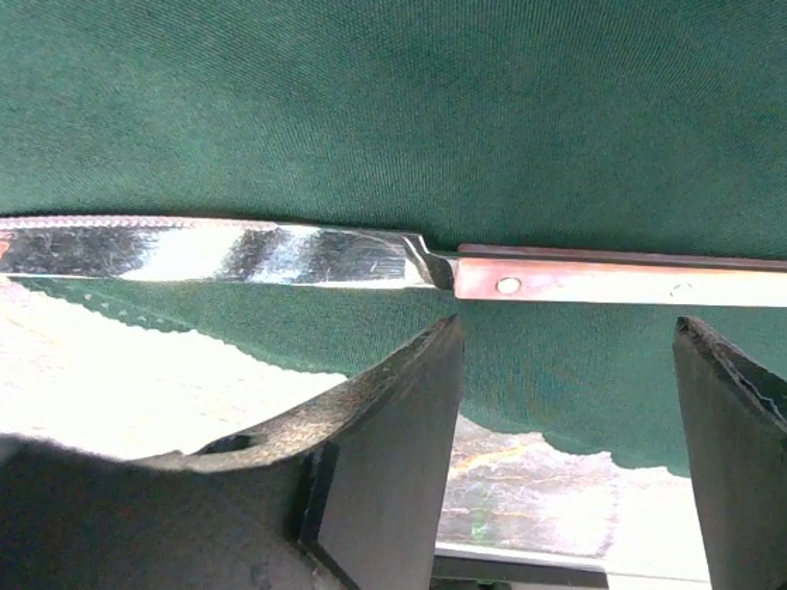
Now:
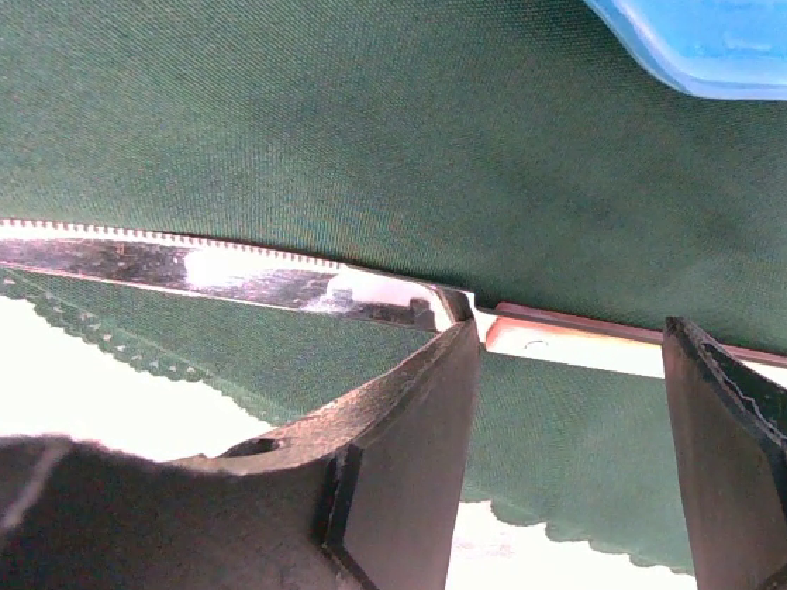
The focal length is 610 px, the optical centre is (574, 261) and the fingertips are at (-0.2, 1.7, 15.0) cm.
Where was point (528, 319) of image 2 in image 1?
[496, 257]
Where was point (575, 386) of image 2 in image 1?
[586, 309]
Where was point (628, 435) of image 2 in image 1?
[667, 354]
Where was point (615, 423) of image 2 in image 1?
[645, 342]
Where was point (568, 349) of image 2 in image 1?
[546, 284]
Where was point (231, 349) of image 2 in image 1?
[203, 305]
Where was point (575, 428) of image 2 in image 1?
[603, 349]
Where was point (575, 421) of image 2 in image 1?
[601, 342]
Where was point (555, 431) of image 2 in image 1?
[582, 354]
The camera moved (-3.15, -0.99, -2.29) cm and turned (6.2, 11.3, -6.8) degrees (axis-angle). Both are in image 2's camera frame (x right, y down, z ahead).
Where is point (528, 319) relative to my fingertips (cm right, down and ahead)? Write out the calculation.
In image 1: (496, 257)
Lens distortion: small
Corrected for the turn = (496, 257) rotated by (-6.2, -11.3, 6.8) degrees = (365, 308)
Disparity in x = 365 - 528 = -163 px
Pixels from centre = 365 - 574 = -209 px
Depth = (focal length · move right - pixels from centre · move ahead) / disparity = (610 · (-3.15) - (-209) · (-2.29)) / (-163) = (-1921.5 - 478.61) / (-163) = -2400.11 / (-163) = 14.7 cm
Right of the camera = (x - centre x) · depth / focal length = (528 - 574) · 14.7 / 610 = -1.1 cm
Down from the camera = (y - centre y) · depth / focal length = (319 - 261) · 14.7 / 610 = 1.4 cm
Offset = (right, down, depth) - fingertips = (-1.1, 1.4, 14.7) - (-0.2, 1.7, 15.0) = (-0.9, -0.3, -0.3) cm
Between the fingers? yes
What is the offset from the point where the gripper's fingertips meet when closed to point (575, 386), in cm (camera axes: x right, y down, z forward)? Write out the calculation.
In image 1: (586, 309)
Lens distortion: small
Corrected for the turn = (586, 309) rotated by (-6.2, -11.3, 6.8) degrees = (454, 372)
Disparity in x = 454 - 575 = -121 px
Pixels from centre = 454 - 574 = -120 px
Depth = (focal length · move right - pixels from centre · move ahead) / disparity = (610 · (-3.15) - (-120) · (-2.29)) / (-121) = (-1921.5 - 274.8) / (-121) = -2196.3 / (-121) = 18.2 cm
Right of the camera = (x - centre x) · depth / focal length = (575 - 574) · 18.2 / 610 = 0.0 cm
Down from the camera = (y - centre y) · depth / focal length = (386 - 261) · 18.2 / 610 = 3.7 cm
Offset = (right, down, depth) - fingertips = (0.0, 3.7, 18.2) - (-0.2, 1.7, 15.0) = (0.2, 2.0, 3.2) cm
Between the fingers? no
